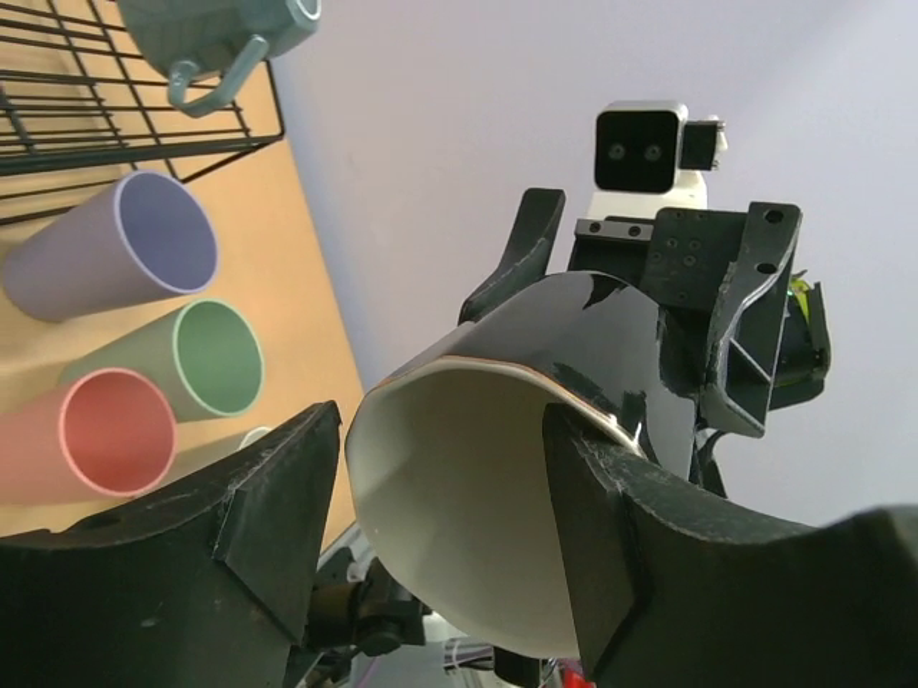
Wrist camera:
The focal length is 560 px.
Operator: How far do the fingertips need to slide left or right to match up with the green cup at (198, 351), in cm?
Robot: 19.8 to the left
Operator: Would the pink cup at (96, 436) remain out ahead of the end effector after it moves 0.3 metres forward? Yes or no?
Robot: No
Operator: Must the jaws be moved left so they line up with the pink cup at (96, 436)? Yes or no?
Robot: Yes
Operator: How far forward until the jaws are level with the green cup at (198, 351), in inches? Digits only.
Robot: 7.5
